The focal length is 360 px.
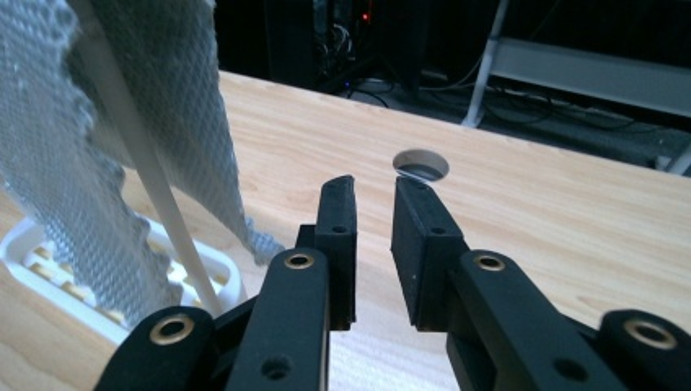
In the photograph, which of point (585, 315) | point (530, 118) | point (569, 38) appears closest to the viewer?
point (585, 315)

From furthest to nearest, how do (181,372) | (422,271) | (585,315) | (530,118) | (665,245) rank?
(530,118), (665,245), (585,315), (422,271), (181,372)

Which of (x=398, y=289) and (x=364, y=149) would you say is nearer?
(x=398, y=289)

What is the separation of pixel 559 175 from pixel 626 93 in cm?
125.2

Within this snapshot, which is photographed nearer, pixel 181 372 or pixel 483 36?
pixel 181 372

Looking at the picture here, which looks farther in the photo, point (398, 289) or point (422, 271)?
point (398, 289)

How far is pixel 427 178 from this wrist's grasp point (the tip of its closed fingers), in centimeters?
20.0

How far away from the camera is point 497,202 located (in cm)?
27.8

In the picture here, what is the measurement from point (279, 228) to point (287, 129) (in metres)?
0.14

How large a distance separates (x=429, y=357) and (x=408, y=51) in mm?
1487

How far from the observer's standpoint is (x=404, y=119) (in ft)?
1.23

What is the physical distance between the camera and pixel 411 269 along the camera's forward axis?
0.08 metres

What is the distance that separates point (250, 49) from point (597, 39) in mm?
1458

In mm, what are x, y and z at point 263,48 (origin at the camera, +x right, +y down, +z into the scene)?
(-379, -683, 1639)

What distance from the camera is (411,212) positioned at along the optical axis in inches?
3.30

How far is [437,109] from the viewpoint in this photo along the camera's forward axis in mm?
1664

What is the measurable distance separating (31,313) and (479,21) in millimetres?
1820

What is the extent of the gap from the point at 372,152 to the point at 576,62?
4.188 feet

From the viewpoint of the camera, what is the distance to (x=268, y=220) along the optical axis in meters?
0.27

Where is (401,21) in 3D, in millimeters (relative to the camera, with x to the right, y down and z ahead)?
(247, -753, 1533)

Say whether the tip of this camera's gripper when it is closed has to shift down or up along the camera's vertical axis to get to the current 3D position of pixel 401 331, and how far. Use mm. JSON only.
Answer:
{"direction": "down", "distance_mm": 70}

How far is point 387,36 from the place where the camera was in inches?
68.30

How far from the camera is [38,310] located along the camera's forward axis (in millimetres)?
211

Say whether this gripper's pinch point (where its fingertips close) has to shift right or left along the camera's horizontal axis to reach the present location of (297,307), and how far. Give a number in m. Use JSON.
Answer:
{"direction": "left", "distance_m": 0.016}

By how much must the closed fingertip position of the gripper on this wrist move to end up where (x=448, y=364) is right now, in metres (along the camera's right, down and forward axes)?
(0.045, 0.082, 0.072)

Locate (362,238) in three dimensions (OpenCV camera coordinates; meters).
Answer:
(0.013, 0.031, 0.251)

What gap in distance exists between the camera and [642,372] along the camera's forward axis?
0.05 m
